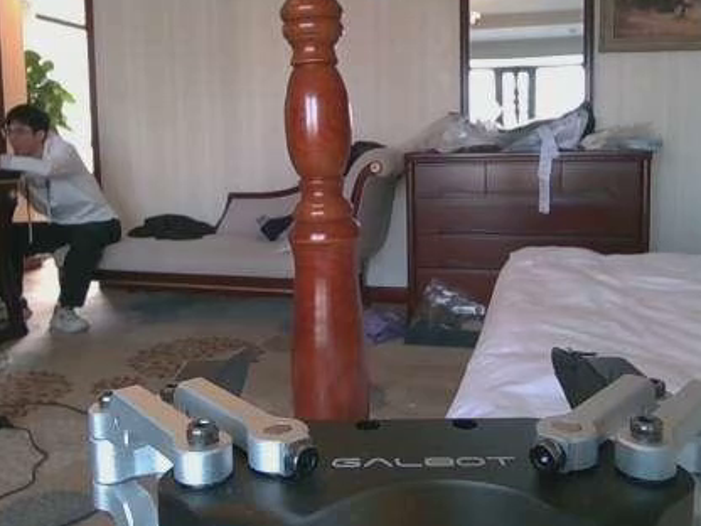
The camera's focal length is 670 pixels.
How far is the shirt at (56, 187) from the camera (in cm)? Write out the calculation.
Actual span ≈ 32.6 cm
Edge pixels: (32, 204), (85, 169)
Span in pixels = √((85 − 32)² + (204 − 169)²) = 64 px
Depth = focal length × actual span / span in pixels = 670 × 32.6 / 64 = 341.3 cm
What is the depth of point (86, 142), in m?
4.65
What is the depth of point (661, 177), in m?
3.53
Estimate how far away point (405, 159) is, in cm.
338.2
